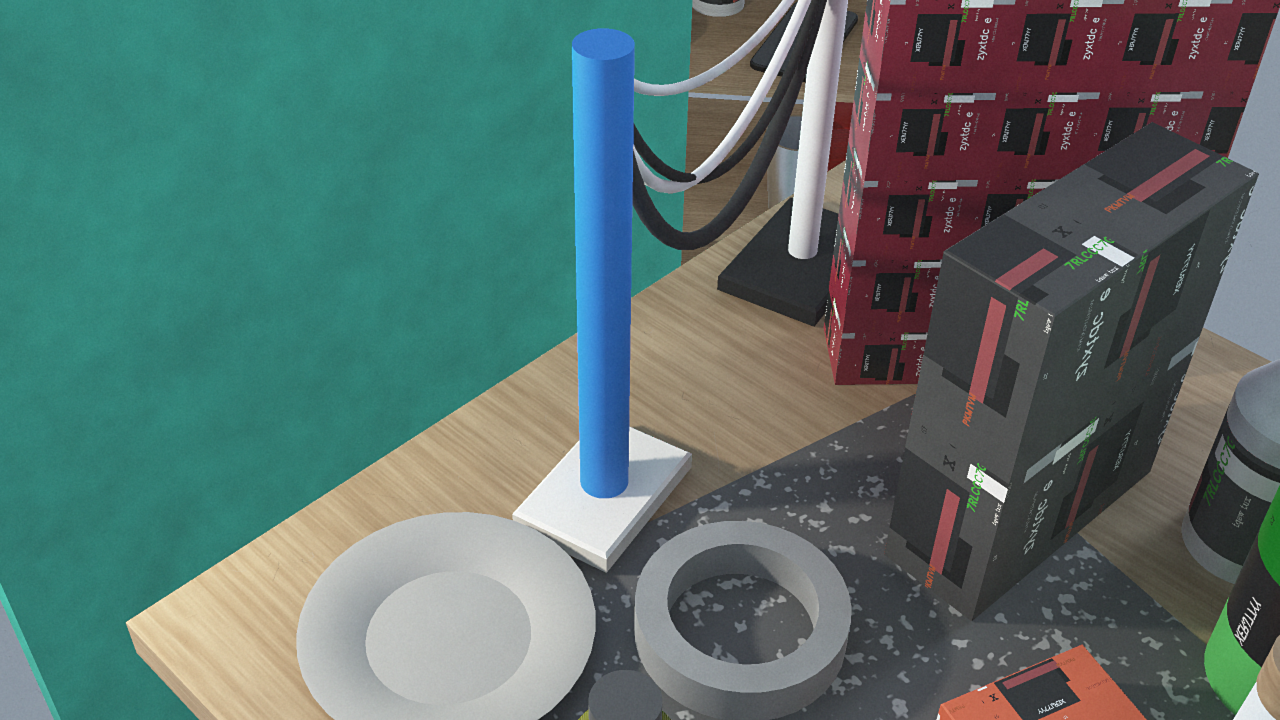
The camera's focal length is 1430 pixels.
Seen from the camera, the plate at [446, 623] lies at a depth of 72.8cm.
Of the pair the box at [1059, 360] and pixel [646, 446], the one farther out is pixel [646, 446].
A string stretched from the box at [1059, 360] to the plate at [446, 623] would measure 32.8cm.
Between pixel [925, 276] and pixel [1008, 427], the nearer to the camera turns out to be pixel [1008, 427].
